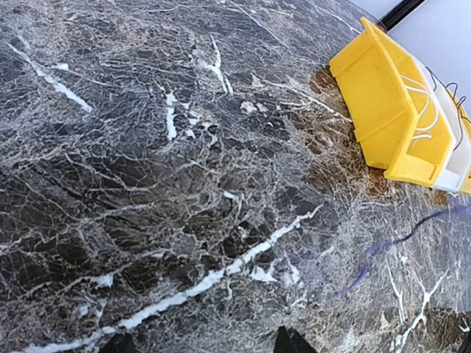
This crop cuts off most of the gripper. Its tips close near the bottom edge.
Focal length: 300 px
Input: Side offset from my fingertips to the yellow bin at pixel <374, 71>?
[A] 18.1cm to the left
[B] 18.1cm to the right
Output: [B]
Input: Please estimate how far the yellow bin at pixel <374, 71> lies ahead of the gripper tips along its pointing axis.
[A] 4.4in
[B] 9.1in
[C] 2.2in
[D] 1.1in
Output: [B]
